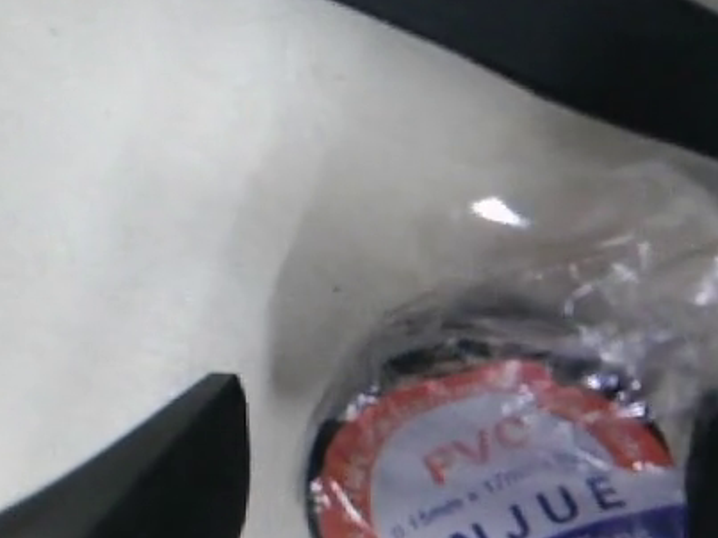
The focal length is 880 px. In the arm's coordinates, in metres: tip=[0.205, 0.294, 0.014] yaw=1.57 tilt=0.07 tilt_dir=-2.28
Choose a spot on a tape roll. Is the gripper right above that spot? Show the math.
Tape roll: pixel (503, 517)
Spot straight below the gripper: (458, 473)
Offset right in the picture ≈ 0.006 m
Offset up in the picture ≈ -0.007 m
Picture right, in the arm's axes = (cos(yaw), sin(yaw)) = (cos(1.57), sin(1.57)) = (0.001, 1.000)
Picture up, in the arm's axes = (-sin(yaw), cos(yaw)) = (-1.000, 0.001)
Move = offset right * picture right + offset up * picture up = 0.006 * (0.001, 1.000) + (-0.007) * (-1.000, 0.001) = (0.007, 0.006) m
Goal = tip + move = (0.205, 0.294) + (0.007, 0.006) = (0.212, 0.300) m
Distance to move = sqrt(0.007^2 + 0.006^2) = 0.009 m
Lined up (within 0.02 m)? 0.009 < 0.02, so yes
